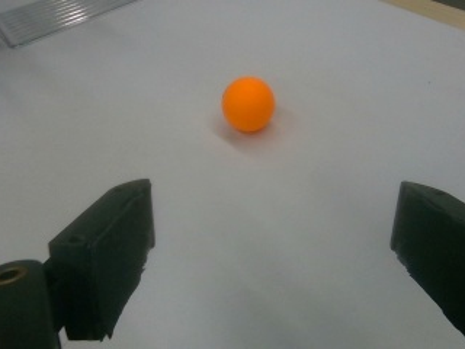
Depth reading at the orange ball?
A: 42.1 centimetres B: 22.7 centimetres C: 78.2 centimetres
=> B: 22.7 centimetres
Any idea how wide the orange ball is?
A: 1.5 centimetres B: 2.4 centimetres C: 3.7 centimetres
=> C: 3.7 centimetres
